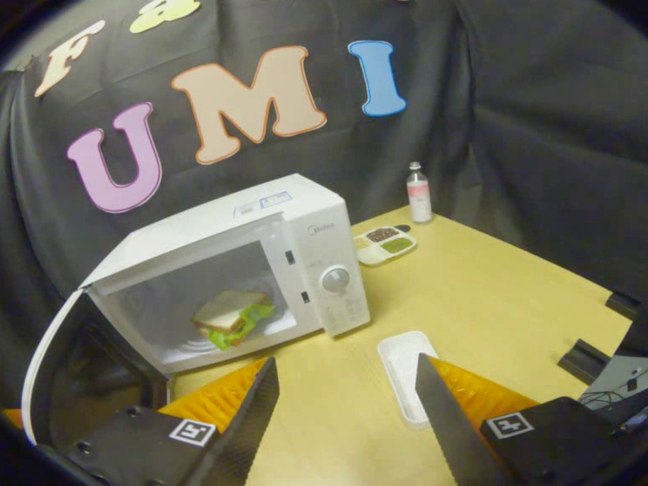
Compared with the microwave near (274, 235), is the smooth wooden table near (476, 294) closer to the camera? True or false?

false

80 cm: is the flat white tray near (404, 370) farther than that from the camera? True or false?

false

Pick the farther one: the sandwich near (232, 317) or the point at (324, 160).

The point at (324, 160) is the more distant one.

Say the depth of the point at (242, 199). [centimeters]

The point at (242, 199) sits about 47.0 cm away.

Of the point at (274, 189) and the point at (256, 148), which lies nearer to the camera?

The point at (274, 189), by the look of it.

